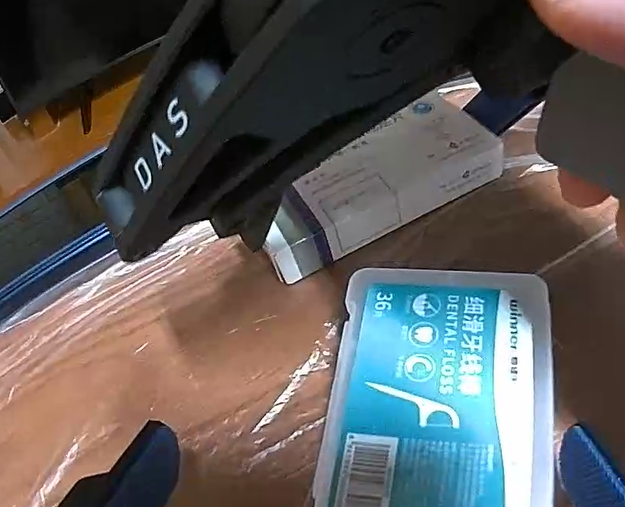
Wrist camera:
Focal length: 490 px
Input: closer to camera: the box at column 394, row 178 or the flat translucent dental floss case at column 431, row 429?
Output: The flat translucent dental floss case
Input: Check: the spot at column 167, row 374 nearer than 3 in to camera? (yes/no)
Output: No
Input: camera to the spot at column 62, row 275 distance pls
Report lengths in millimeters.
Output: ~188 mm
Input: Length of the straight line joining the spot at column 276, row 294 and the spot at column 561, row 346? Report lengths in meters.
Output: ~0.095 m
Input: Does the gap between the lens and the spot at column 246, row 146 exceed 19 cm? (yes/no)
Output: No
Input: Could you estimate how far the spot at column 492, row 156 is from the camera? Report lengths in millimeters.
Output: ~170 mm
